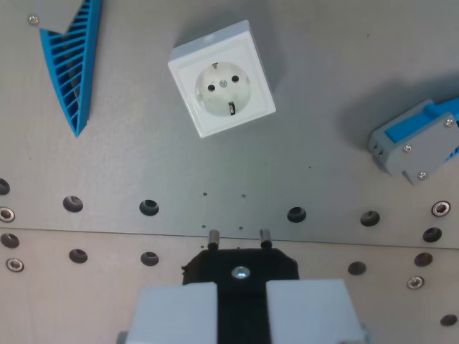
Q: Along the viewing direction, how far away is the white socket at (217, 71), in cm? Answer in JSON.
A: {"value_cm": 31}
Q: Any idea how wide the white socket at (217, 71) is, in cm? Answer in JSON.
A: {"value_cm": 6}
